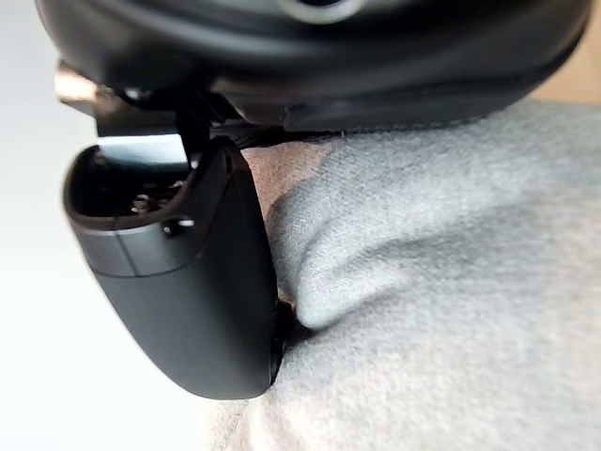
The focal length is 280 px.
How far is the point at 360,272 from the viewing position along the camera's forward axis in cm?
7.0

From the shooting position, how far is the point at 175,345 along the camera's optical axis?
6.7 centimetres

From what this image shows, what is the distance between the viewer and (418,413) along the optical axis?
0.068m

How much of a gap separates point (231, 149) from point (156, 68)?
2.0 cm

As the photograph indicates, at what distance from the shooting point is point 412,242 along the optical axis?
6.8cm

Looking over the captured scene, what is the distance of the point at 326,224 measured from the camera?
0.074 meters

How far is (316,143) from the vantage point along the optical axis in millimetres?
75

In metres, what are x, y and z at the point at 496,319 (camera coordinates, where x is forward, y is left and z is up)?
(0.058, -0.039, -0.019)

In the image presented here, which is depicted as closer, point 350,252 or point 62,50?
point 62,50

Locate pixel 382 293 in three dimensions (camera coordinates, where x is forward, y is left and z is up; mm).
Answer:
(68, -18, -16)

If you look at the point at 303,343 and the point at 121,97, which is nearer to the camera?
the point at 121,97

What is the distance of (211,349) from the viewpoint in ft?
0.223

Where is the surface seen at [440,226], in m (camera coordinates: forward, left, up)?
(0.067, -0.031, 0.001)

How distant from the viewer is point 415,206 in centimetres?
6.8

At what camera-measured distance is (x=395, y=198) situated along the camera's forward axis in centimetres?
6.9

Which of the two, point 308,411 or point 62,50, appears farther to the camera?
point 308,411

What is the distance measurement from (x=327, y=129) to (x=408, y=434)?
7.7 cm

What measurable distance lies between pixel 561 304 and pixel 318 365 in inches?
2.19

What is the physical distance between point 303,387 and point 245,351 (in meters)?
0.021

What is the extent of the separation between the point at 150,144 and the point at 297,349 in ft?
0.213

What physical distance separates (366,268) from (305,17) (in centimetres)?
5.2
